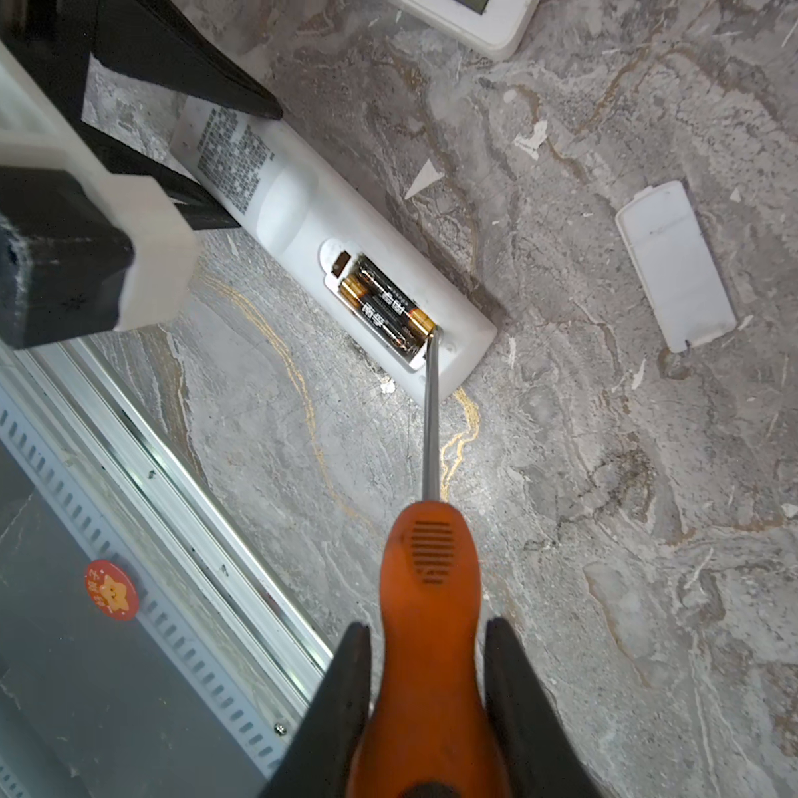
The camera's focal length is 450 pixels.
The orange-handled screwdriver seen at (427, 574) sits 3.3 inches from the camera.
The loose white battery cover seen at (675, 265) sits 6.9 inches from the camera.
The batteries seen at (380, 312) sits 7.9 inches from the camera.
In real life, the loose white battery cover seen at (675, 265) is about 2.5 inches long.
Taking depth into account, the loose white battery cover seen at (675, 265) and the orange-handled screwdriver seen at (427, 574) are 6.2 inches apart.
